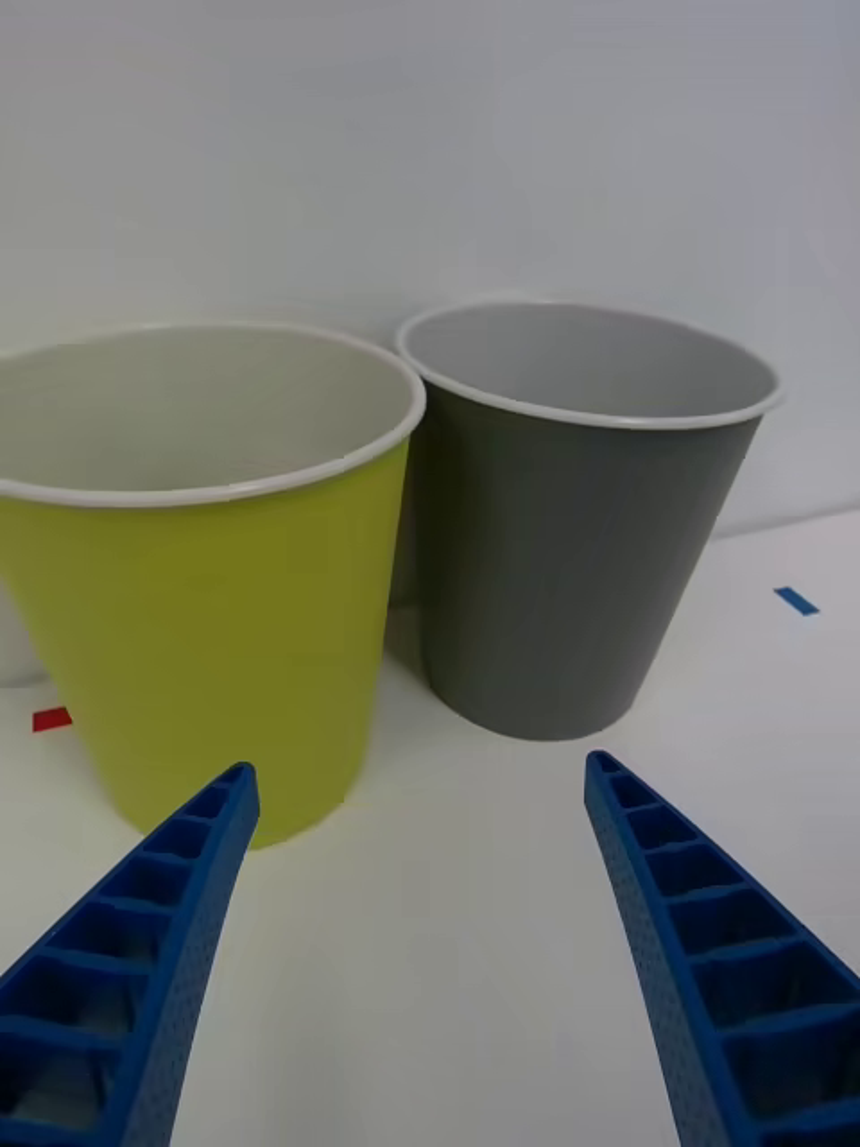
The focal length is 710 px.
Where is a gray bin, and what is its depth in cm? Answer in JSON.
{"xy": [563, 495], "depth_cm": 33.5}
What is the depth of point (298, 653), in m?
0.303
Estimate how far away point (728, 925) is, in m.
0.106
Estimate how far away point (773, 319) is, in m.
0.552
